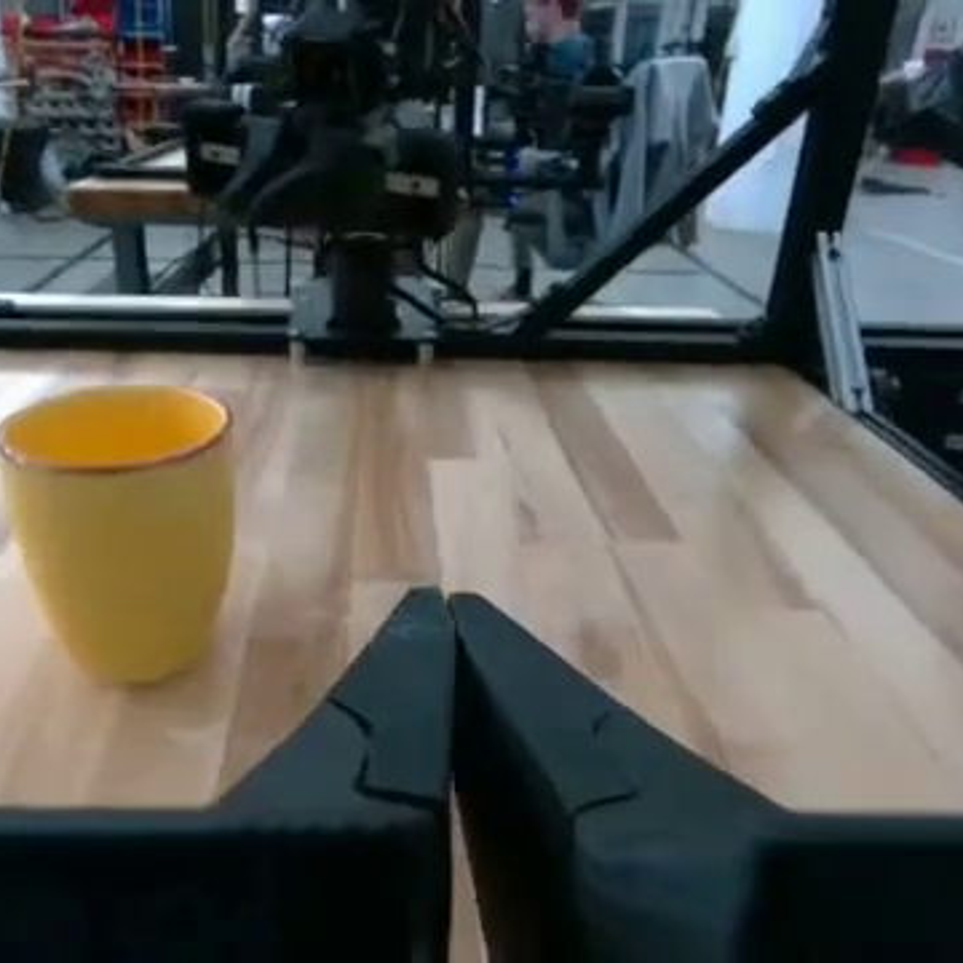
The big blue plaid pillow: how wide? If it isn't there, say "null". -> null
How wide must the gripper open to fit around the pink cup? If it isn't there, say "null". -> null
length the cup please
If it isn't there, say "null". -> Best guess, 12.0 cm.
